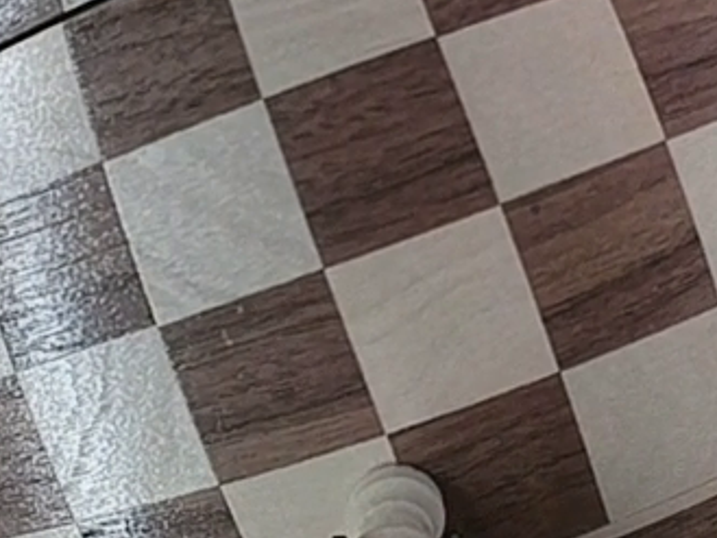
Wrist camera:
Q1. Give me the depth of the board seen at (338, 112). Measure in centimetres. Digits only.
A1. 12.0

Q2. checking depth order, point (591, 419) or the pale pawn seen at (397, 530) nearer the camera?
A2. pale pawn seen at (397, 530)

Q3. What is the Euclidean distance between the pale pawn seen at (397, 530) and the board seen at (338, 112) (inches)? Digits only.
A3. 2.6

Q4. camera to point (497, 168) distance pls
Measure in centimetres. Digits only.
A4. 11.8

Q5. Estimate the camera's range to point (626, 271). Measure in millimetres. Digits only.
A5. 118

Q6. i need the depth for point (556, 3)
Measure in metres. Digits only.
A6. 0.116

